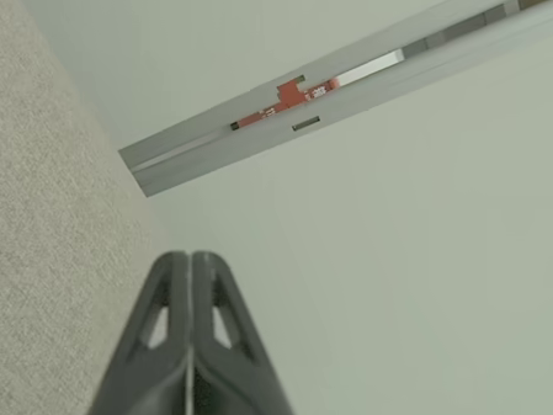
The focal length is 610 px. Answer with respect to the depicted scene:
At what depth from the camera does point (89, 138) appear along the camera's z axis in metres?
0.397

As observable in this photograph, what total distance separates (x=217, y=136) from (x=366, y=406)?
551 millimetres

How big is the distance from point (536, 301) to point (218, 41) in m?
0.595

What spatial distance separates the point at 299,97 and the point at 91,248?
0.476 meters

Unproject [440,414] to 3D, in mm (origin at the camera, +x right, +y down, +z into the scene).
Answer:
(275, 351, 1057)

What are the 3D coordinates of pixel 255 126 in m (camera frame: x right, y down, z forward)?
(-0.027, -0.104, 0.777)

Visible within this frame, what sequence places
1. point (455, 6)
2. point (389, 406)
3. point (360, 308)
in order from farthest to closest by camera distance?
point (389, 406) > point (360, 308) > point (455, 6)

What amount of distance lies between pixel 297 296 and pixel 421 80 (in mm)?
351

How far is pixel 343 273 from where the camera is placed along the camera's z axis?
2.936ft

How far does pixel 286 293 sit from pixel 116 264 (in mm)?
569

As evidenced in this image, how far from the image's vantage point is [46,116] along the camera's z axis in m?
0.346

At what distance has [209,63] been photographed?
2.414 feet

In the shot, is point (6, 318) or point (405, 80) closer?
point (6, 318)

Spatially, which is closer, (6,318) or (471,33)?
(6,318)

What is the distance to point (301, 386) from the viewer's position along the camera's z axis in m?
1.008

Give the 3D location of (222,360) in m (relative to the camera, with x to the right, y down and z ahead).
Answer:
(-0.007, 0.020, 0.077)

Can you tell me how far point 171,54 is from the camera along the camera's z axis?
727mm

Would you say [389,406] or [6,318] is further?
[389,406]

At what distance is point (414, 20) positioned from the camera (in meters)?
0.729

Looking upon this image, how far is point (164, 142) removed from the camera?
784 millimetres

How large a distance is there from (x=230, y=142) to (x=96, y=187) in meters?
0.418

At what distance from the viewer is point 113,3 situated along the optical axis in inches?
27.27

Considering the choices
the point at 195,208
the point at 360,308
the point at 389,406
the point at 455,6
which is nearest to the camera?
the point at 455,6
